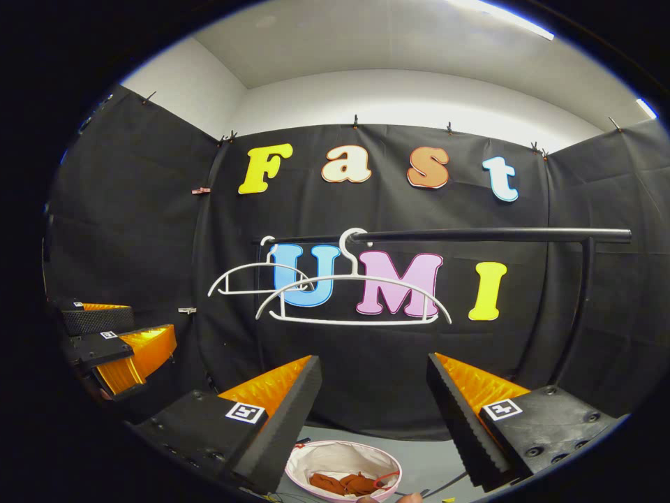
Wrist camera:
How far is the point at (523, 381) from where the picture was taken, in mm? 698 millimeters
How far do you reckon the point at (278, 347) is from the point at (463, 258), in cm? 103.2 centimeters
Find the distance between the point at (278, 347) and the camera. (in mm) 1015 millimeters
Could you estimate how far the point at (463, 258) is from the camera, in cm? 90.2 centimeters
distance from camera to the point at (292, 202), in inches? 41.4 inches
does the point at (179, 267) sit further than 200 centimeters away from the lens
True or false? false
